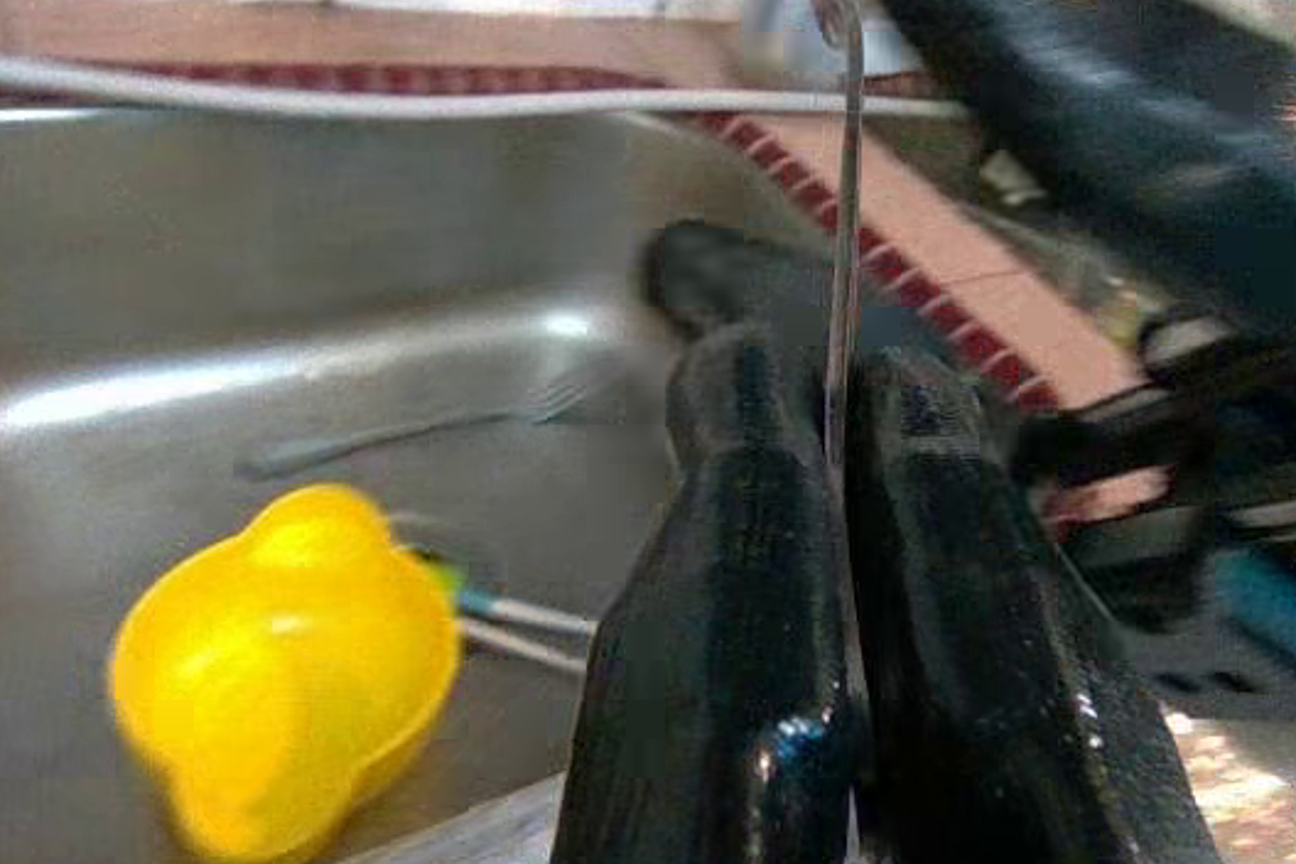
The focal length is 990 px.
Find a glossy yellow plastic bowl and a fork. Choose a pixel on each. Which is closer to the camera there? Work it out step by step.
Glossy yellow plastic bowl: pixel (283, 666), depth ≈ 36.0 cm
Fork: pixel (551, 401), depth ≈ 52.8 cm
Comparison: 36.0 < 52.8
Answer: glossy yellow plastic bowl
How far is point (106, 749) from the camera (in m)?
0.34
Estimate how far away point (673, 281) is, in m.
0.54
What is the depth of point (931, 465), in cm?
7.4
